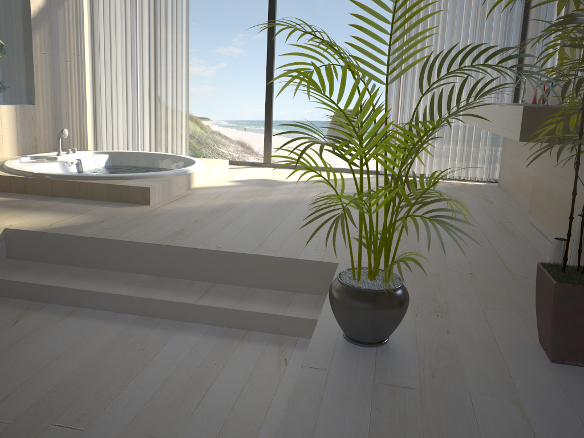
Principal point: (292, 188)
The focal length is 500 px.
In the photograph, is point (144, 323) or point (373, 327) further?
point (144, 323)

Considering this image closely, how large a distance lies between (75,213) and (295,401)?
2318mm

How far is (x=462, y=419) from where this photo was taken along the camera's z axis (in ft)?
4.13

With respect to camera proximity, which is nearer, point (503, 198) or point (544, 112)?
point (544, 112)

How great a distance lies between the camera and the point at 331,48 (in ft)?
5.38

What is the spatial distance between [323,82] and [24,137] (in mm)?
4291

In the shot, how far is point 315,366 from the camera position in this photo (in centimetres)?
148

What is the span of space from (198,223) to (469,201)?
2267 mm

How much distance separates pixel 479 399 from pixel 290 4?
14876mm

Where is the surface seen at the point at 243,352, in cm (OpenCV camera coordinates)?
(-20, 67, 206)

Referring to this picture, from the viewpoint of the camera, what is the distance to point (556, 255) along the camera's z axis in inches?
97.7

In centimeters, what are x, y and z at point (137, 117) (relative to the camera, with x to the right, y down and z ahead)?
(-172, -80, 563)

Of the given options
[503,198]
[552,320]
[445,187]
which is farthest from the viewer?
[445,187]

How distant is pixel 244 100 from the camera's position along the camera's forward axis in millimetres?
15304

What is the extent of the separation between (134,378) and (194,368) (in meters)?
0.22

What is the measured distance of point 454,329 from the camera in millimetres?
1758

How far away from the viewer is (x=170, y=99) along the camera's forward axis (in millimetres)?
5518

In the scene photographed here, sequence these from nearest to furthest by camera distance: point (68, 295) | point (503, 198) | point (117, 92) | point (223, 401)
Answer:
point (223, 401) → point (68, 295) → point (503, 198) → point (117, 92)

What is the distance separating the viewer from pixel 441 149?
4986 millimetres

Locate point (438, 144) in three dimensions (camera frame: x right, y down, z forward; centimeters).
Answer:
(146, -44, 502)

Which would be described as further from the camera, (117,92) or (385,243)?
(117,92)

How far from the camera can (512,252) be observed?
271 cm

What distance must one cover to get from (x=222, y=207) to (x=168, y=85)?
2.50 metres
